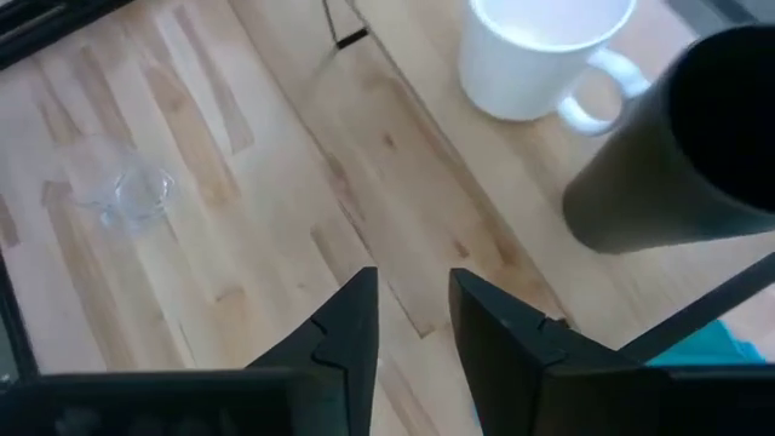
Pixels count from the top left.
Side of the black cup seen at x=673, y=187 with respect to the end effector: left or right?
In this image, the black cup seen at x=673, y=187 sits on the gripper's right.

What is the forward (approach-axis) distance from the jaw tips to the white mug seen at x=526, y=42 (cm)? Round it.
In the gripper's forward direction, the gap from the tips to the white mug seen at x=526, y=42 measures 12 cm.

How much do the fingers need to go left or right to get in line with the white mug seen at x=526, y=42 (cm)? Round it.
The sideways correction needed to align the end effector with the white mug seen at x=526, y=42 is 6 cm to the right.

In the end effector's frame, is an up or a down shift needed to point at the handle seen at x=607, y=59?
In the gripper's frame, the vertical direction toward the handle seen at x=607, y=59 is up.

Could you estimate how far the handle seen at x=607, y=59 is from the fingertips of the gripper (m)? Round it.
The distance from the fingertips to the handle seen at x=607, y=59 is 0.17 m.

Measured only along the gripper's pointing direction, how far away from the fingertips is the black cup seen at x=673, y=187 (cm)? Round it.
The remaining forward travel before the fingers are even with the black cup seen at x=673, y=187 is 4 cm.

